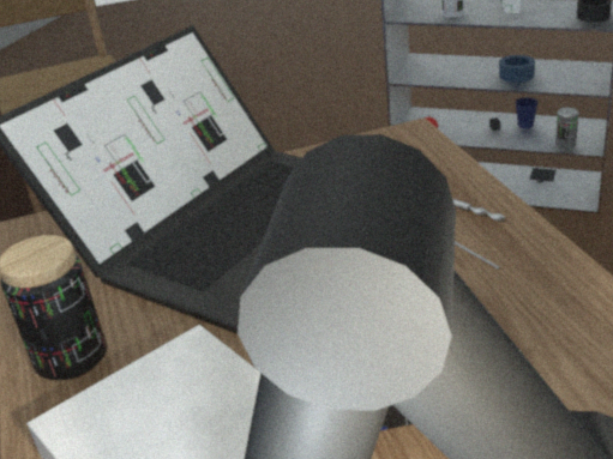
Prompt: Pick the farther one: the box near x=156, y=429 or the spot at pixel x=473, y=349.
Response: Farther: the box near x=156, y=429

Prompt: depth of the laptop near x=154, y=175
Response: The depth is 98.1 centimetres.

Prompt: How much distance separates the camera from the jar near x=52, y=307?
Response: About 73.1 centimetres.

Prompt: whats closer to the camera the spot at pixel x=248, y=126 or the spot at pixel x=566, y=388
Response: The spot at pixel x=566, y=388 is closest.

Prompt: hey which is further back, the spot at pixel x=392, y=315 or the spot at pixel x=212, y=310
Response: The spot at pixel x=212, y=310 is deeper.

